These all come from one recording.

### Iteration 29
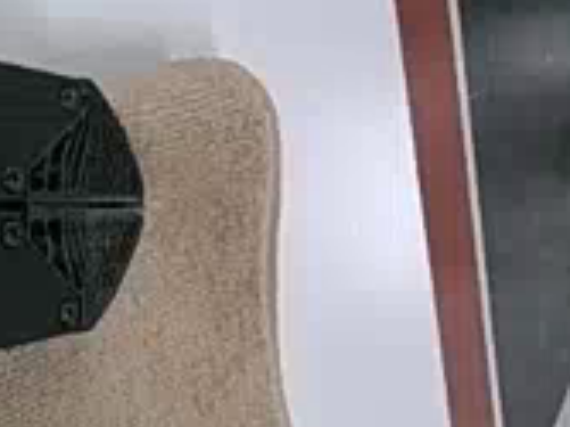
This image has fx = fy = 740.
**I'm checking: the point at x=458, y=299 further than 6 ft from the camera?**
Yes.

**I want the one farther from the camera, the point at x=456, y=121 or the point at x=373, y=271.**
The point at x=456, y=121.


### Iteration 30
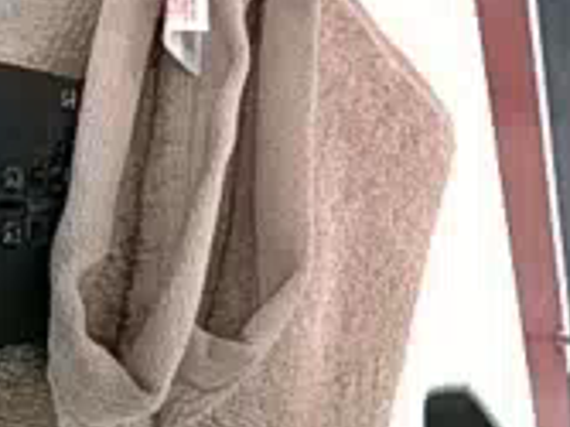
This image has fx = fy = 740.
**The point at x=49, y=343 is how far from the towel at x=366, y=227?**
0.5 ft.

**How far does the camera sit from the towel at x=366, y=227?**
1.0 ft.

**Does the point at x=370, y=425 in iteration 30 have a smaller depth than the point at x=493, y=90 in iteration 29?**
Yes.

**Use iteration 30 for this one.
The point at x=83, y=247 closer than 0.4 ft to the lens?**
No.

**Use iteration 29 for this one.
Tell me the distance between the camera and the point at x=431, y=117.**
9.1 ft.

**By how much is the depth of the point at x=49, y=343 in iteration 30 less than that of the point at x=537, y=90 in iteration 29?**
12.6 ft.

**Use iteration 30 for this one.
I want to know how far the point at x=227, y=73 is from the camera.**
0.7 ft.

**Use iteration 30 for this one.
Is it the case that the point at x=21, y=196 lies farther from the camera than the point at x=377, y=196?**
No.

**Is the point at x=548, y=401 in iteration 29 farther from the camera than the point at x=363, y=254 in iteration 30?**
Yes.

